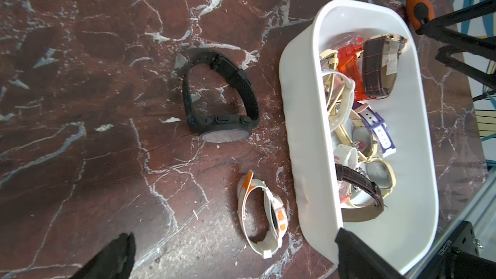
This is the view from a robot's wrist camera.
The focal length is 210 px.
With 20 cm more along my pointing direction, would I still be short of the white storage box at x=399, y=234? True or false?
False.

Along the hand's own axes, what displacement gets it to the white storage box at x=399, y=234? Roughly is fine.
Right: 19 cm, then down: 13 cm, then forward: 10 cm.

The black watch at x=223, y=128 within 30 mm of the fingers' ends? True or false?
False.

